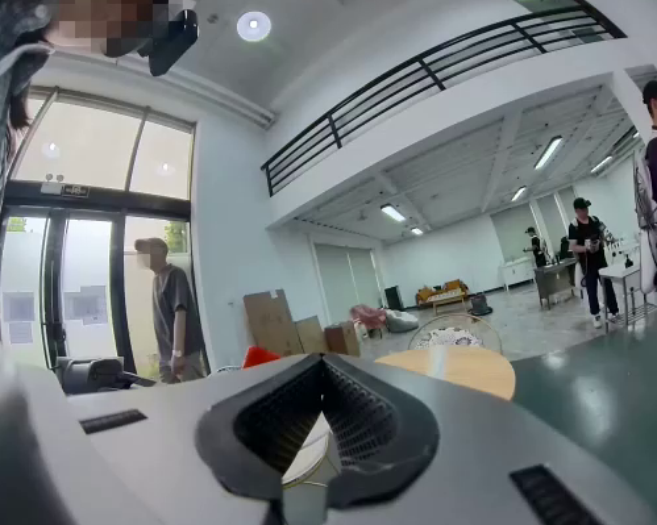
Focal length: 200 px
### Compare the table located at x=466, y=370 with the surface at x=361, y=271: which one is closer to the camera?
The table located at x=466, y=370

